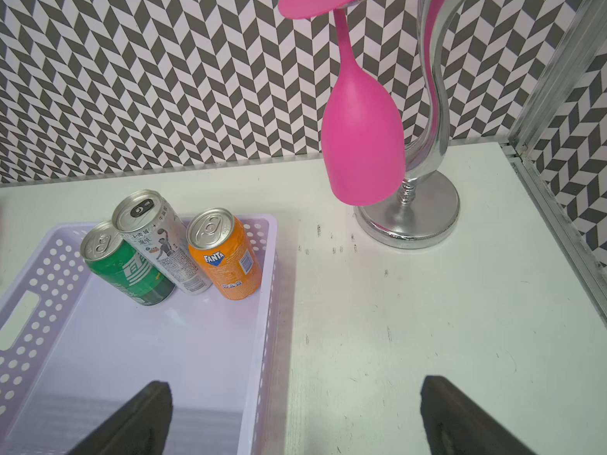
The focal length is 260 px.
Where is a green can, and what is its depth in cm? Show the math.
Position in the image: (114, 261)
Endpoints: (87, 233), (158, 302)
Span in pixels = √((158 − 87)² + (302 − 233)²) = 99 px
Real span ≈ 12.2 cm
Depth = focal length × real span ÷ span in pixels = 260 × 12.2 ÷ 99 = 32.0 cm
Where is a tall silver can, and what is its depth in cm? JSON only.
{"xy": [148, 222], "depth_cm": 26.3}
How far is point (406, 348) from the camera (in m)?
0.299
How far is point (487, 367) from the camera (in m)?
0.278
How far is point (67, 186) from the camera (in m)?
0.557
